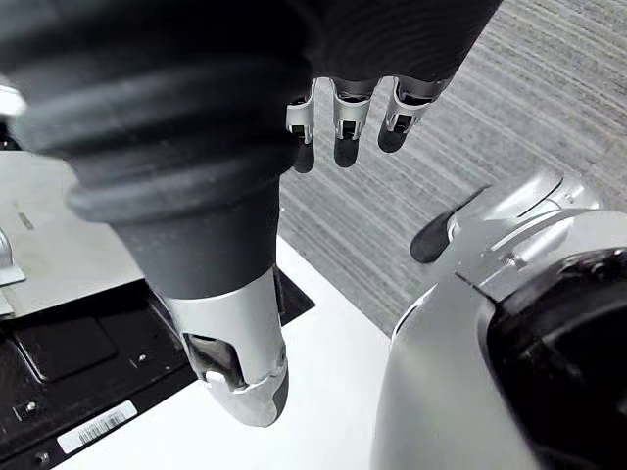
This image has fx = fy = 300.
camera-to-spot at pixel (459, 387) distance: 98 mm
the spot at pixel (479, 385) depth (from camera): 96 mm
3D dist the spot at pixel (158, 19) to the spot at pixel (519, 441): 119 mm
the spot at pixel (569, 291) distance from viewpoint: 93 mm
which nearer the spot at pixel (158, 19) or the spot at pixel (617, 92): The spot at pixel (158, 19)
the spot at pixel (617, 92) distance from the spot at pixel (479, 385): 612 mm
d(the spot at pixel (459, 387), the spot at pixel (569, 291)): 46 mm
